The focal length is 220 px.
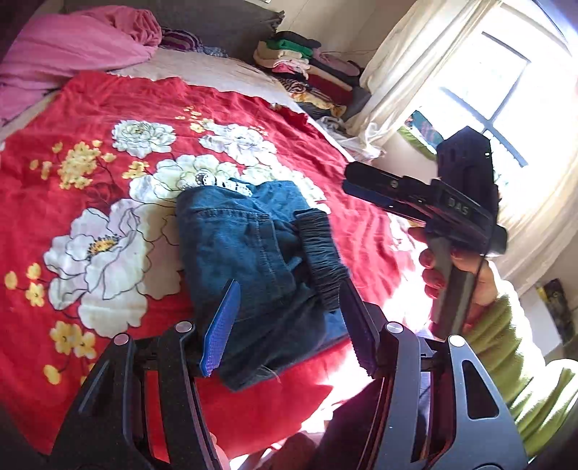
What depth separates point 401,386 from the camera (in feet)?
0.14

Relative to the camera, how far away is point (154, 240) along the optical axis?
0.610 ft

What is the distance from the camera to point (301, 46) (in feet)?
4.54

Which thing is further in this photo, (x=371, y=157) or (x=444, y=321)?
(x=371, y=157)

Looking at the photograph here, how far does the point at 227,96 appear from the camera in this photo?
553 millimetres

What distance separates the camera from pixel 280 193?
0.29 meters

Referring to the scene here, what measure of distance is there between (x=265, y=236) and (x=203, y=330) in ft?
0.40

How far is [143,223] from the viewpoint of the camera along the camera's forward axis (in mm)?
190

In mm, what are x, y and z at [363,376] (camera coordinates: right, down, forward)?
(92, 178, 219)

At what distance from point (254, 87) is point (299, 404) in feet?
3.66

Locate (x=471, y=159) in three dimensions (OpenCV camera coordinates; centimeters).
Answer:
(16.5, -6.3, 14.2)

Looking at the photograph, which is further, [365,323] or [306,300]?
[306,300]

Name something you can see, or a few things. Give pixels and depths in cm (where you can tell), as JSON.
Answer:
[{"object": "red floral bedspread", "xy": [72, 224]}, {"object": "blue denim pants", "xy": [249, 260], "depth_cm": 17.6}, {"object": "curtained window", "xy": [488, 90]}]

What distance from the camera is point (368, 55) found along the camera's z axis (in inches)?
63.01

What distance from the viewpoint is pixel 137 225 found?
0.608 ft

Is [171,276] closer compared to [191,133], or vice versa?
[171,276]

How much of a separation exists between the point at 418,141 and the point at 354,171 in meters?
1.85

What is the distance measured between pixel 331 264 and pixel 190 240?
0.13m
